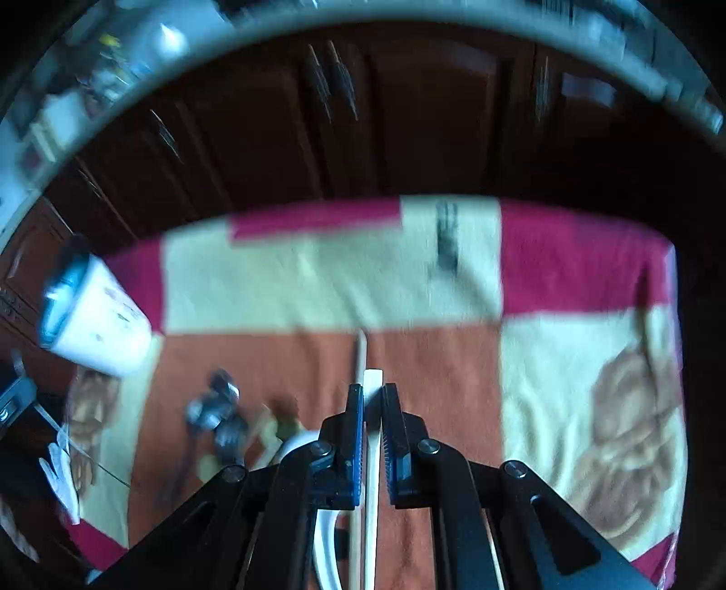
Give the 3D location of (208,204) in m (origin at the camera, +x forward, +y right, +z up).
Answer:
(0.668, -0.459, 0.343)

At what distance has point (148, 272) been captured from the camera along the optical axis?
0.839 ft

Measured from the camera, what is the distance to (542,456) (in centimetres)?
16.0

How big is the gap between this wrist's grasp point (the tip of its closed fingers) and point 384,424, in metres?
0.03

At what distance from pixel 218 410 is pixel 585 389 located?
0.31m

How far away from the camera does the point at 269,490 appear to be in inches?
2.45

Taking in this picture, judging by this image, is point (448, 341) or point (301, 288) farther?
point (301, 288)

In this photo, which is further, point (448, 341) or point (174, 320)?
point (174, 320)

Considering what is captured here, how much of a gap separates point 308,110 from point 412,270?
486 mm

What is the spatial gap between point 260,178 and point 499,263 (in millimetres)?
631

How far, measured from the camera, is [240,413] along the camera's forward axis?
0.20 metres

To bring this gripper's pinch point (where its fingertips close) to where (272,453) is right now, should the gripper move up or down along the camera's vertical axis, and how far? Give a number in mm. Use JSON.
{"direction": "down", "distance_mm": 61}

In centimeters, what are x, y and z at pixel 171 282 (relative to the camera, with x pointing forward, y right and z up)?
(25.4, -21.5, 4.5)

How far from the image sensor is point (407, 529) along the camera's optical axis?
5.97 inches

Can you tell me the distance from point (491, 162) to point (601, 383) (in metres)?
0.56

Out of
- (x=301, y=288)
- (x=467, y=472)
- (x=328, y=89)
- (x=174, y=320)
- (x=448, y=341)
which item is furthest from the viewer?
(x=328, y=89)

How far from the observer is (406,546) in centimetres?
14.5

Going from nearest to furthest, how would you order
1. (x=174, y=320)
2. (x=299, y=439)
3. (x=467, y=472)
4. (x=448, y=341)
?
(x=467, y=472) < (x=299, y=439) < (x=448, y=341) < (x=174, y=320)

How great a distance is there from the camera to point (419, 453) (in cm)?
7.9

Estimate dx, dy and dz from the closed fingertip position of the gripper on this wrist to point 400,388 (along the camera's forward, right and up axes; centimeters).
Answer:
(7.2, 2.4, -1.2)

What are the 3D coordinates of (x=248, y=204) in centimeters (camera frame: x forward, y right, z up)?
(67.7, -32.4, 32.9)

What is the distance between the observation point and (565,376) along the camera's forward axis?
0.18 meters

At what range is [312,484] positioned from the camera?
6.9cm

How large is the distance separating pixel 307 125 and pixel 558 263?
0.55 metres

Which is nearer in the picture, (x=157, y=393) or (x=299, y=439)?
(x=299, y=439)

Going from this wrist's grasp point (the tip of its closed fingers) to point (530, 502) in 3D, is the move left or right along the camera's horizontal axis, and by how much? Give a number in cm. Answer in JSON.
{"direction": "right", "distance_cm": 4.2}

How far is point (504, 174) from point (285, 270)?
0.60m
